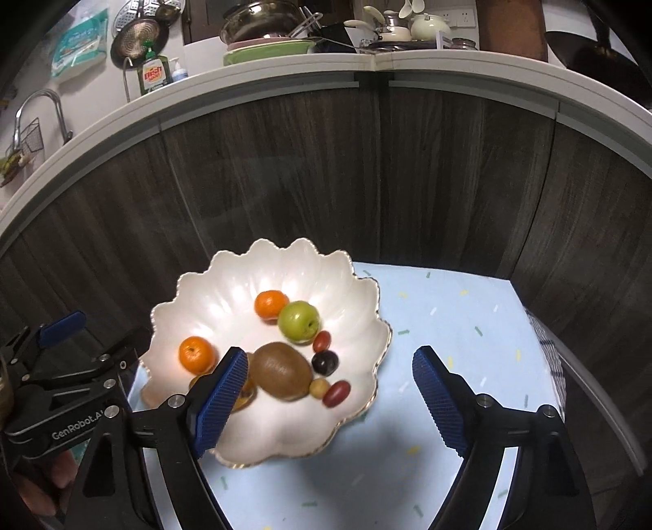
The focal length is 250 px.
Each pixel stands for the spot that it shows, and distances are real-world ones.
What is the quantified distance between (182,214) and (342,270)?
0.33 metres

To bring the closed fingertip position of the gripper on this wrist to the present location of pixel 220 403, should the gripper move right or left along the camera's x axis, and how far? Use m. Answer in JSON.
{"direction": "left", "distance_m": 0.043}

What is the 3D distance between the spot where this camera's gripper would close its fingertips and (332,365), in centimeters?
13.3

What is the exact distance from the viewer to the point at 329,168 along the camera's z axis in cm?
50.5

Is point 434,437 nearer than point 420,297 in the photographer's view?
Yes

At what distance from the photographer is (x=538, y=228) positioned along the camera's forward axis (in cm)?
27.1

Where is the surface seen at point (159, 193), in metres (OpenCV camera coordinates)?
(-0.307, -0.157, 0.357)

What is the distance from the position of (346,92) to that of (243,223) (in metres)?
0.35

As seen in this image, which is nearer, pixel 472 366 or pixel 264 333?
pixel 472 366

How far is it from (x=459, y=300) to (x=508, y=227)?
0.511ft

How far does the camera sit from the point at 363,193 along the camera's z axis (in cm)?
58.8

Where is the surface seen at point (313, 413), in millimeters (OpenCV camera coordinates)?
(-16, 132, 226)

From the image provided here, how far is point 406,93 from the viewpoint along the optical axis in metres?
0.37

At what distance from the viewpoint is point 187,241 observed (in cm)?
44.0

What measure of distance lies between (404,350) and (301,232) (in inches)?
15.07

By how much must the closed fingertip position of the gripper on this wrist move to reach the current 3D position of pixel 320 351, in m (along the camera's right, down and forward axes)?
(-0.011, 0.039, 0.131)

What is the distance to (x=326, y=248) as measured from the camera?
0.64 m

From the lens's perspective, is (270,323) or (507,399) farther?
(270,323)

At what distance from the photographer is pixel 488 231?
0.36 meters

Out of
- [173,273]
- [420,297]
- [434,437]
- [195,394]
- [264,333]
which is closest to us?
[195,394]

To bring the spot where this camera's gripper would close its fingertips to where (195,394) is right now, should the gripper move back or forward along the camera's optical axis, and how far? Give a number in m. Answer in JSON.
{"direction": "back", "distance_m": 0.054}

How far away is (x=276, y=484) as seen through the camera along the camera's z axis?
7.13 inches

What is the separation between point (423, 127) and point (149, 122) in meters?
0.49

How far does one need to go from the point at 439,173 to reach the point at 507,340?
318 millimetres

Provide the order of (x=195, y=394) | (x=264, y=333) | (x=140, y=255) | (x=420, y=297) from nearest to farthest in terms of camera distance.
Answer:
1. (x=195, y=394)
2. (x=264, y=333)
3. (x=420, y=297)
4. (x=140, y=255)

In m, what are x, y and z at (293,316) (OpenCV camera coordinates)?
(-0.040, 0.038, 0.270)

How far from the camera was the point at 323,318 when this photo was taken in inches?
12.38
